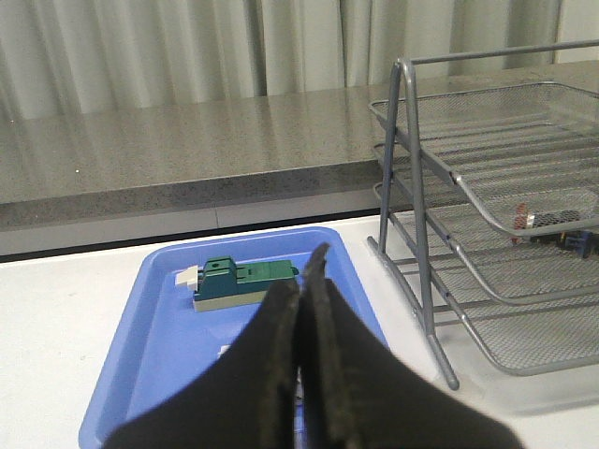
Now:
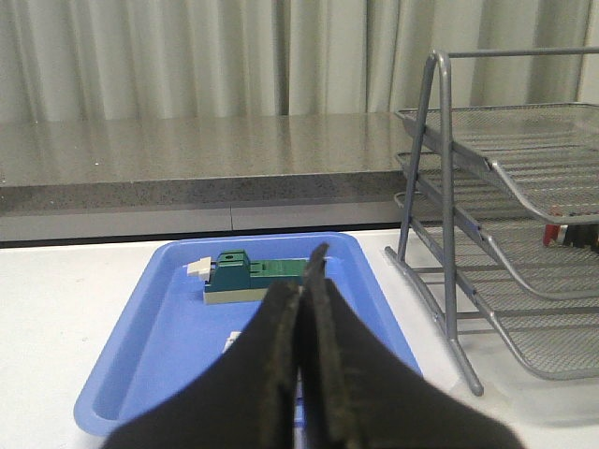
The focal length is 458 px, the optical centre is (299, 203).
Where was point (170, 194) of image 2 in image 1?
[153, 198]
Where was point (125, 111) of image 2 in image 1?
[102, 103]
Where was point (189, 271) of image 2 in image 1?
[178, 282]
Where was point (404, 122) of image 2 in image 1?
[377, 118]
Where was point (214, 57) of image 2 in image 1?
[187, 42]
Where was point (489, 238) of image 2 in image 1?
[457, 247]
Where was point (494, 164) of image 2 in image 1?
[458, 179]
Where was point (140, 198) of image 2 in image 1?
[124, 205]
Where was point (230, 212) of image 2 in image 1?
[215, 212]
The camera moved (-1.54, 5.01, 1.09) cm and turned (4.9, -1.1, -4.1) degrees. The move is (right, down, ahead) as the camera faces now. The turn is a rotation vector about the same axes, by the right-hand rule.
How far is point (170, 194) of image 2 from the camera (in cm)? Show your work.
In image 1: (153, 198)
Lens distortion: small
Corrected for the turn = (153, 198) rotated by (-4.9, 1.1, 4.1) degrees = (162, 227)
Parallax in y = 227 - 194 = 33 px
Pixels from centre = 227 - 203 = 24 px
Depth = (focal length × move down - pixels from centre × move ahead) / parallax = (458 × 5.01 - 24 × 1.09) / 33 = (2294.58 - 26.16) / 33 = 2268.42 / 33 = 68.7 cm
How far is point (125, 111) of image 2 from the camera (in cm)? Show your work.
In image 1: (102, 103)
Lens distortion: small
Corrected for the turn = (102, 103) rotated by (-4.9, 1.1, 4.1) degrees = (121, 131)
Parallax in y = 131 - 111 = 20 px
Pixels from centre = 131 - 203 = -72 px
Depth = (focal length × move down - pixels from centre × move ahead) / parallax = (458 × 5.01 - (-72) × 1.09) / 20 = (2294.58 - (-78.48)) / 20 = 2373.06 / 20 = 118.7 cm
